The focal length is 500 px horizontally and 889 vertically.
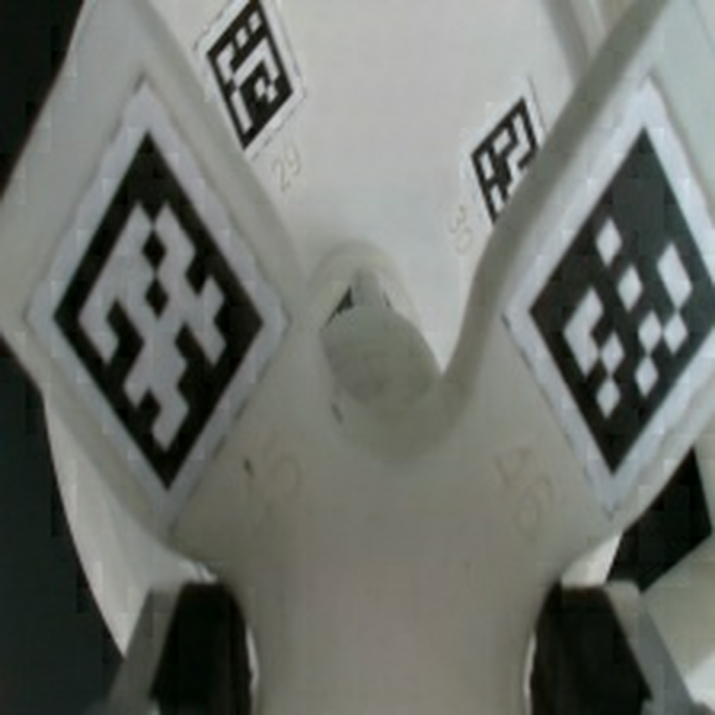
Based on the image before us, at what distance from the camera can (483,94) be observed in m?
0.18

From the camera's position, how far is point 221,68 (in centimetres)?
17.2

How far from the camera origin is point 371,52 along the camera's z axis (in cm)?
16.8

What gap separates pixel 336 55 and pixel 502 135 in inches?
2.36

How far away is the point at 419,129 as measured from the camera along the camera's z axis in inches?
6.66

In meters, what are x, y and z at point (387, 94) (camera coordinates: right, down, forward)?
(0.008, -0.048, 0.167)

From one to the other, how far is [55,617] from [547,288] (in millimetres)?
215

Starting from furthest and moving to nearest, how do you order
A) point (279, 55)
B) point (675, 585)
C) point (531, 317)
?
point (675, 585), point (279, 55), point (531, 317)

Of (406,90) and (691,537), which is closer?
(406,90)

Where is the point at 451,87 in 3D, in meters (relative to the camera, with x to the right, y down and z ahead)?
(0.031, -0.051, 0.174)

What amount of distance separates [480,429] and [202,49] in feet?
0.47

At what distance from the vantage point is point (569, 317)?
6.3 cm

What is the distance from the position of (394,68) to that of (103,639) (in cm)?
17.1

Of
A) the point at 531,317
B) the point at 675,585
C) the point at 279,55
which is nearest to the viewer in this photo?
the point at 531,317

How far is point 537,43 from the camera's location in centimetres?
17.4

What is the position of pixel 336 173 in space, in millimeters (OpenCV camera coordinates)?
(-9, -33, 168)

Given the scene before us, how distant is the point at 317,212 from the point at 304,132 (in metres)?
0.01

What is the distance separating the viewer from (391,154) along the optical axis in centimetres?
16.8

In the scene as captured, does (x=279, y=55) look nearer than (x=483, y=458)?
No

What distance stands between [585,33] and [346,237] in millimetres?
88

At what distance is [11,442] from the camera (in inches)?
7.53

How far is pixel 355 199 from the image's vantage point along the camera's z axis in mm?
170

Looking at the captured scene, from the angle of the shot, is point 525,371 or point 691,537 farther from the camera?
point 691,537
